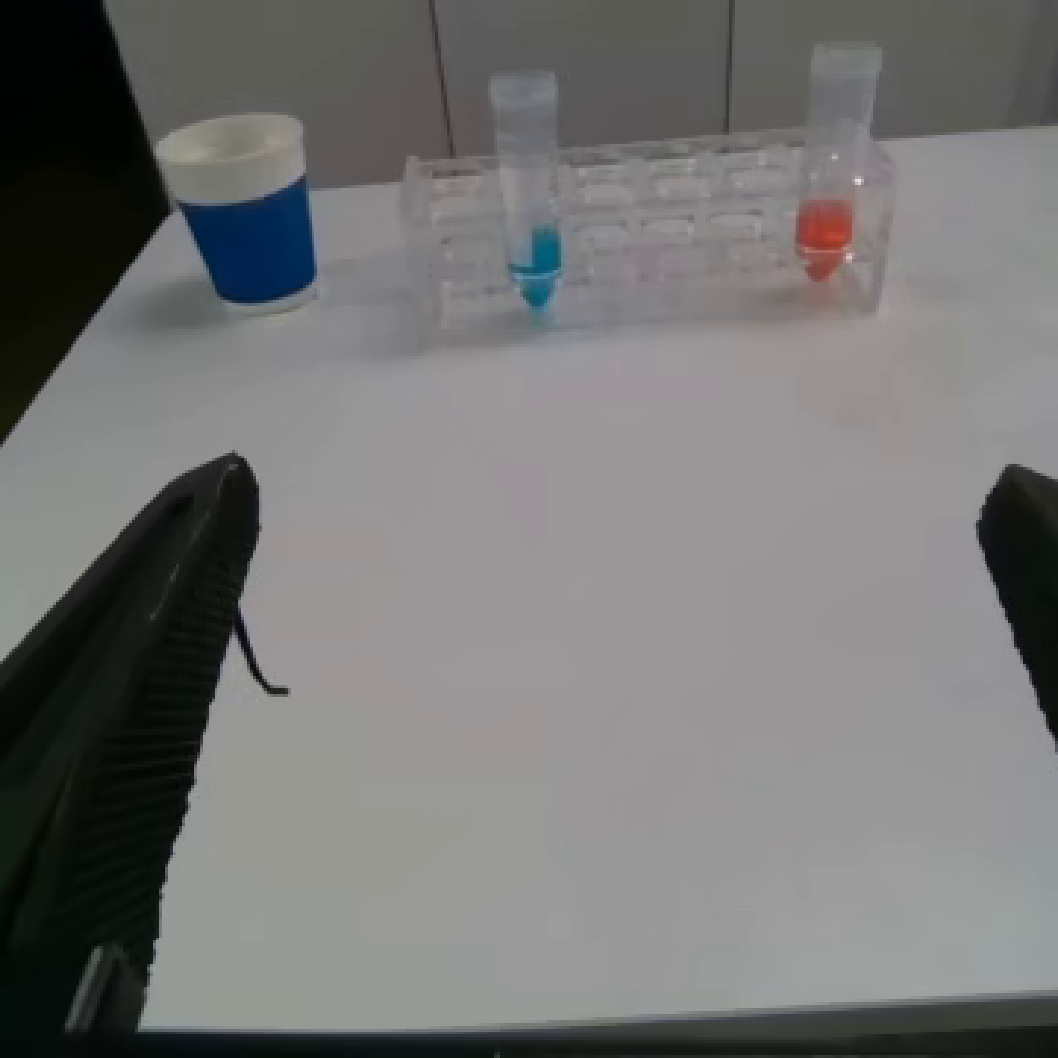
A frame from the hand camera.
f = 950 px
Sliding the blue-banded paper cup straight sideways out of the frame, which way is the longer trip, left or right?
Right
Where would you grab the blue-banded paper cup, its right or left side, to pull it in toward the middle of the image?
Right
